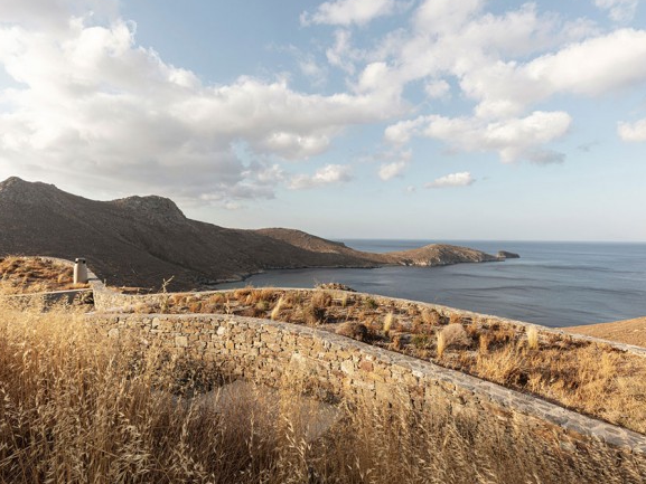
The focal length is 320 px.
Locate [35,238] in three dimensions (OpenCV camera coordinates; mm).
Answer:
(-34232, -305, 35154)

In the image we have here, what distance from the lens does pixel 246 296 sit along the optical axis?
10.1m

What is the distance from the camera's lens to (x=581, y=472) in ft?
11.0

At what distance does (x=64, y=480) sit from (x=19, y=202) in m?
56.5

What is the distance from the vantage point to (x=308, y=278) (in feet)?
182

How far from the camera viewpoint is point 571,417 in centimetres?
386

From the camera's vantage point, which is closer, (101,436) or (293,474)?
(101,436)

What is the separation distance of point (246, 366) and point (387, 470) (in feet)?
15.0

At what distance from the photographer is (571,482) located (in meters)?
2.84

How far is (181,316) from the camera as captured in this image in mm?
6799

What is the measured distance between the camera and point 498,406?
4.10 metres

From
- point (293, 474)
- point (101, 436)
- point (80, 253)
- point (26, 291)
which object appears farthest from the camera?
point (80, 253)

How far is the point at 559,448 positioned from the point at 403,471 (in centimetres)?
229

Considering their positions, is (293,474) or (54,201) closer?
(293,474)

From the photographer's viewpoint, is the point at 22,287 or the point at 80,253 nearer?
the point at 22,287

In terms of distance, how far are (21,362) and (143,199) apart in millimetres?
75682

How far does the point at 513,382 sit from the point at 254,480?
4.93m

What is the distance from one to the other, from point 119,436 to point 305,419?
1.96m

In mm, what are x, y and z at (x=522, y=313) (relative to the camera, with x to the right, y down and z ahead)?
(19218, 7100, 32029)

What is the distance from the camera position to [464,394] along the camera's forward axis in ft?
14.5

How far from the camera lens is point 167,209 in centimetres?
6833

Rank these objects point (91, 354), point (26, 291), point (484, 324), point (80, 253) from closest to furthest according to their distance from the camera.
point (91, 354) → point (484, 324) → point (26, 291) → point (80, 253)

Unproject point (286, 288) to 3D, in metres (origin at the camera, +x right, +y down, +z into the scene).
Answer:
(-1.36, 1.72, 11.17)
